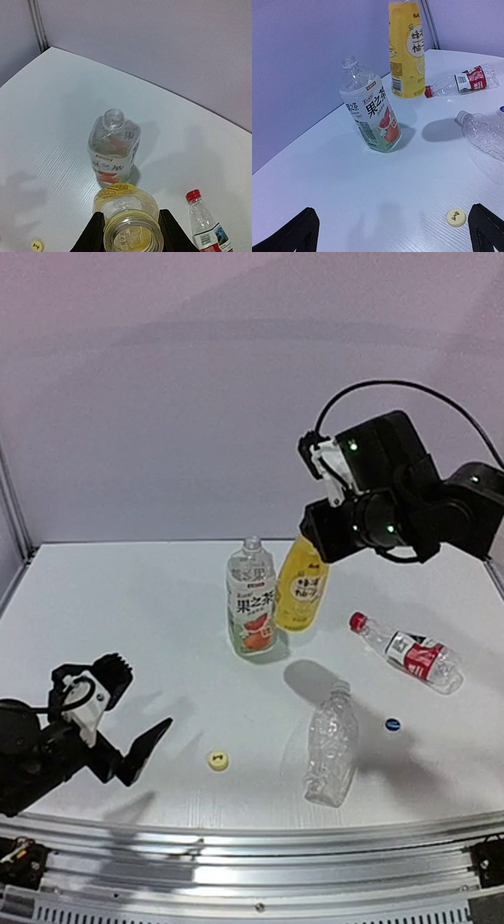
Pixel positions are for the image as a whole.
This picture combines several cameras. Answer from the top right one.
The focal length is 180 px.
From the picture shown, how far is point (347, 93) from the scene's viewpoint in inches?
13.58

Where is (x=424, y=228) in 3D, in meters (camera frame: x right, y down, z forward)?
(0.074, 0.168, 0.256)

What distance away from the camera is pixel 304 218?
82 mm

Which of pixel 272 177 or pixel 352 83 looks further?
pixel 272 177

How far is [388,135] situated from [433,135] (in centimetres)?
10.6

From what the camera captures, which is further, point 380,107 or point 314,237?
point 380,107

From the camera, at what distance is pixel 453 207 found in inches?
10.33

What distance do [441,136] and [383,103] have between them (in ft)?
0.504

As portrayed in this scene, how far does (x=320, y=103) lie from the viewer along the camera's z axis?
0.642 meters

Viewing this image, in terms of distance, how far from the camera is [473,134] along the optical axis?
0.355 m

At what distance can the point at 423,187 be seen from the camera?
1.039 ft

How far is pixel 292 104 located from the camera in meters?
0.584

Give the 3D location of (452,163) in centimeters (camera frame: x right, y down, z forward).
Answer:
(14.6, 7.6, 32.8)

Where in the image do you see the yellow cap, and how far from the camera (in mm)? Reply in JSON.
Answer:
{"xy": [456, 217], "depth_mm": 241}

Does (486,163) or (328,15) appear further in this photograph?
(328,15)

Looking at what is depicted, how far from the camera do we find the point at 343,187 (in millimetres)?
390

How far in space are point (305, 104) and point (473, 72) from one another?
56.7cm

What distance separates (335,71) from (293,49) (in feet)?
0.580

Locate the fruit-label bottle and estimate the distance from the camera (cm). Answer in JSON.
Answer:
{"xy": [371, 113], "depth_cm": 36.1}
